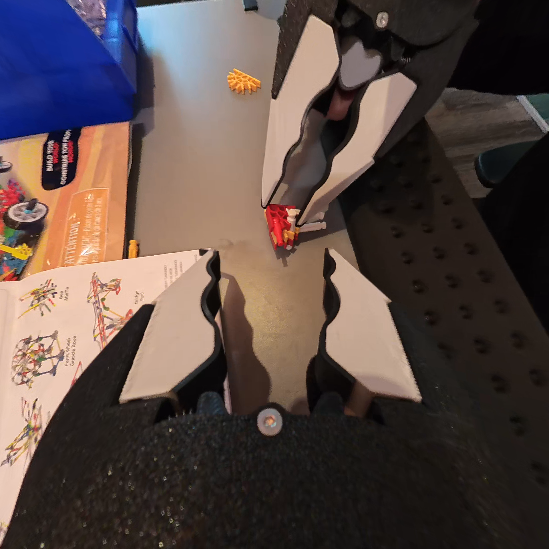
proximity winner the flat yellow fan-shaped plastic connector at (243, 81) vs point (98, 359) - point (98, 359)
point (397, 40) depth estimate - 4.8 inches
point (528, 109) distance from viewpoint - 51.1 inches
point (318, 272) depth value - 7.2 inches
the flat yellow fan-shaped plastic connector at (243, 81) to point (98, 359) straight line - 11.9 inches
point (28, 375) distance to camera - 5.7 inches
